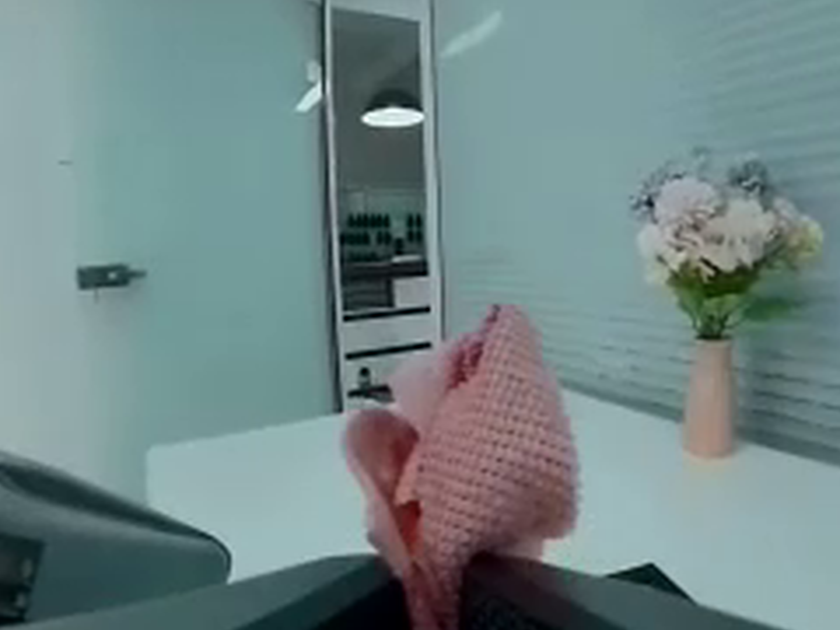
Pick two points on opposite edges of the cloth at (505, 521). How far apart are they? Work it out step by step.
Physical span ≈ 4.2 cm
Edge pixels: (377, 547), (576, 507)
Span in pixels = √((576 - 377)² + (547 - 507)²) = 203 px
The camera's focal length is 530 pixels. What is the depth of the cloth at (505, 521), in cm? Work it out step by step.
Depth = focal length × physical span / span in pixels = 530 × 4.2 / 203 = 11.0 cm
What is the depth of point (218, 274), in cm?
184.7
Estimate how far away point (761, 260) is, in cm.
45.2
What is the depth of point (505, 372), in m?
0.112
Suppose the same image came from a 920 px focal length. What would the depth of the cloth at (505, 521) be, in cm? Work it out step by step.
Depth = focal length × physical span / span in pixels = 920 × 4.2 / 203 = 19.0 cm
